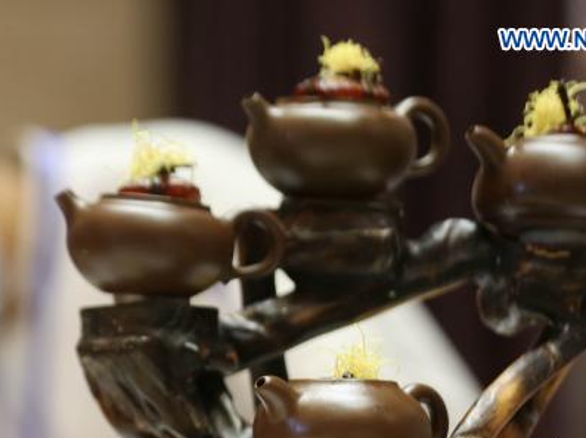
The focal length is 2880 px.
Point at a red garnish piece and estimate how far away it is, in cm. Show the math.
Location: (341, 89)
Edge pixels: (295, 87), (388, 93)
Size in the image = sqrt((388 - 295)^2 + (93 - 87)^2) = 93 px
Physical size ≈ 4.5 cm
Depth = focal length * physical size / size in the image = 2880 * 4.5 / 93 = 139.4 cm
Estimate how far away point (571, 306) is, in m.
1.388
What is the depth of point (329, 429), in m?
1.274
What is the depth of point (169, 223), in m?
1.343
